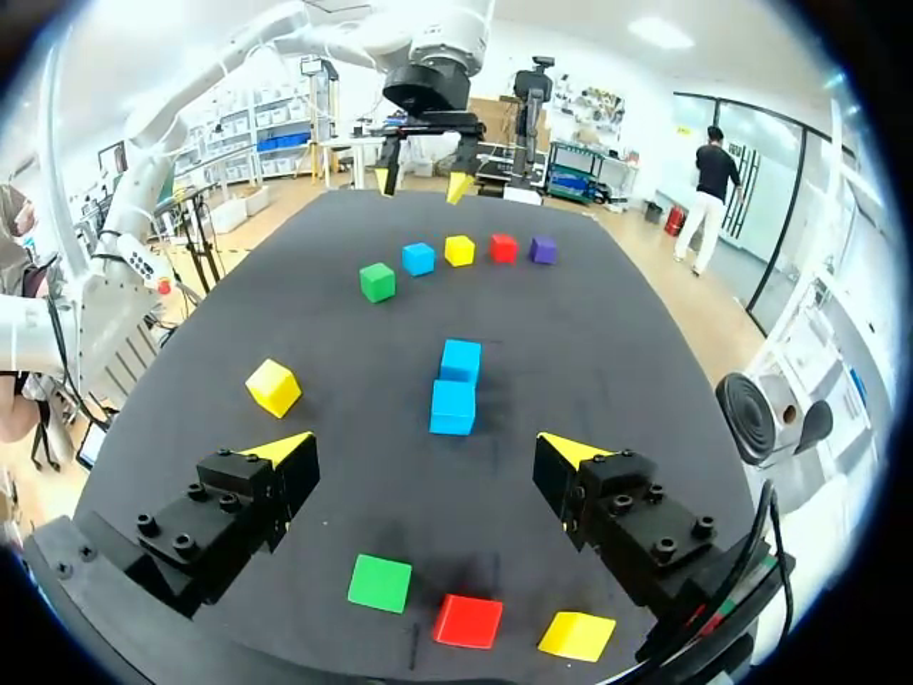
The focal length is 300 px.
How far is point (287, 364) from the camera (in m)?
0.259
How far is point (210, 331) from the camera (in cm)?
28.1
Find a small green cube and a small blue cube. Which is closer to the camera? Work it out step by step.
Small green cube: pixel (378, 278), depth ≈ 31.9 cm
Small blue cube: pixel (451, 398), depth ≈ 21.1 cm
Depths: 21.1 < 31.9
Closer: small blue cube
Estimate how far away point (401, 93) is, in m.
0.250
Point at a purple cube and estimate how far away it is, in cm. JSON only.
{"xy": [544, 250], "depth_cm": 42.0}
